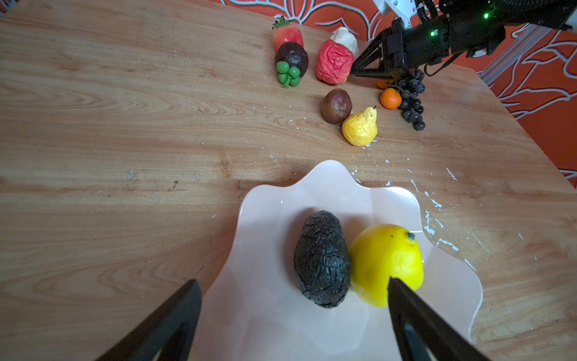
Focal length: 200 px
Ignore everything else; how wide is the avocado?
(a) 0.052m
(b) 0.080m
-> a
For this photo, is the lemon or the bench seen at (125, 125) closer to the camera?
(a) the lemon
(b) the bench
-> a
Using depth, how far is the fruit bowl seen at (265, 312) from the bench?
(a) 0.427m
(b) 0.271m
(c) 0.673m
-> b
